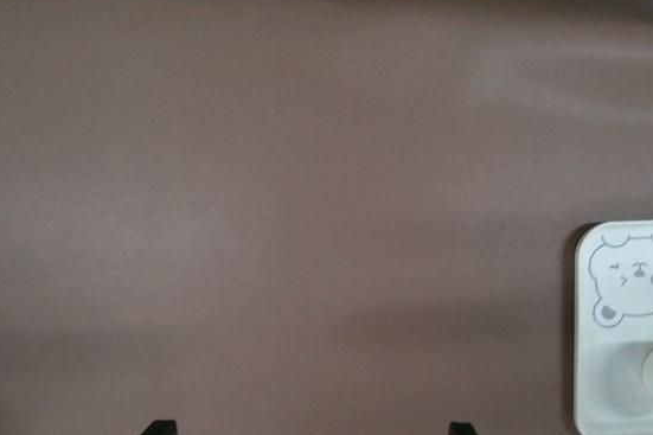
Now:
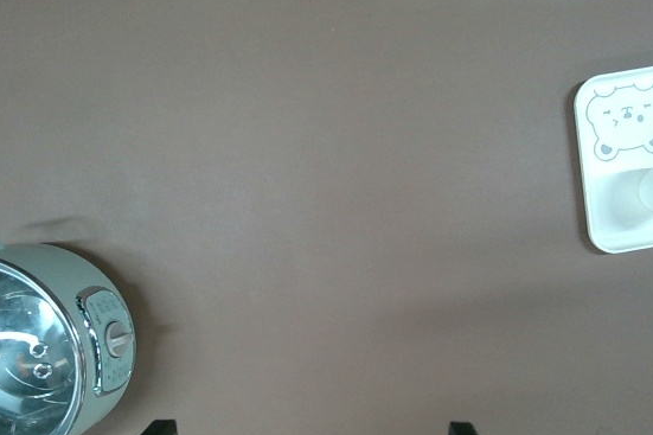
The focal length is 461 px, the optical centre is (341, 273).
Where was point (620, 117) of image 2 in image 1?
[630, 275]
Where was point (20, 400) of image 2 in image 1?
out of view
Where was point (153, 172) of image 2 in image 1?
[6, 268]
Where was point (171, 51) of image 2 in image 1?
[49, 110]
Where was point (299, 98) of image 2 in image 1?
[218, 197]
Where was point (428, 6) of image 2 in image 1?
[405, 100]
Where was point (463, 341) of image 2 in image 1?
out of view
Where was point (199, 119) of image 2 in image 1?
[79, 206]
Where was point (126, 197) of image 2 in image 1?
out of view
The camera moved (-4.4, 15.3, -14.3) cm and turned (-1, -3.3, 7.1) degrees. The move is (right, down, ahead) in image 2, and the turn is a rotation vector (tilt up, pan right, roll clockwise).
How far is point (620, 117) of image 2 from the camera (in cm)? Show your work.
In image 1: (630, 275)
Lens distortion: small
Corrected for the turn = (630, 275) rotated by (1, 3.3, -7.1) degrees = (666, 228)
Disparity in y = 228 − 117 = 111 px
Pixels from centre = 228 − 273 = -45 px
Depth = (focal length × move down − pixels from centre × move ahead) / disparity = (461 × 15.3 − (-45) × (-14.3)) / 111 = (7053.3 − 643.5) / 111 = 6409.8 / 111 = 57.7 cm
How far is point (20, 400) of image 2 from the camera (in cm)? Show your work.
In image 1: out of view, so can't triangulate
Estimated depth ≈ 53.5 cm
